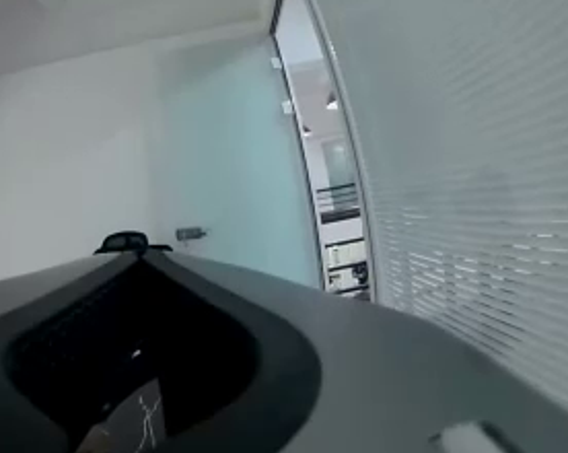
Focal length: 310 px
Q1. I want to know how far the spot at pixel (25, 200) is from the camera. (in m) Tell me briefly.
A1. About 1.88 m from the camera.

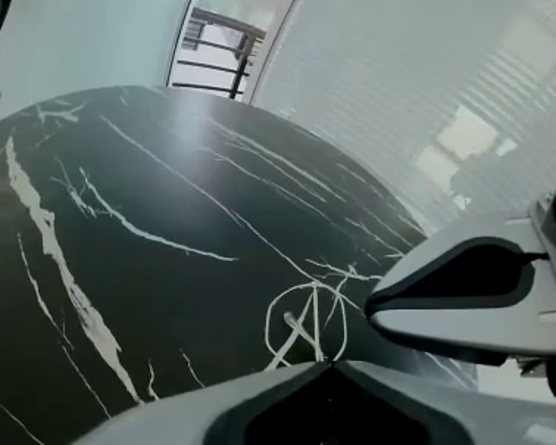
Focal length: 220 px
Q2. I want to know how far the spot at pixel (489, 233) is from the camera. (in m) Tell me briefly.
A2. About 0.09 m from the camera.

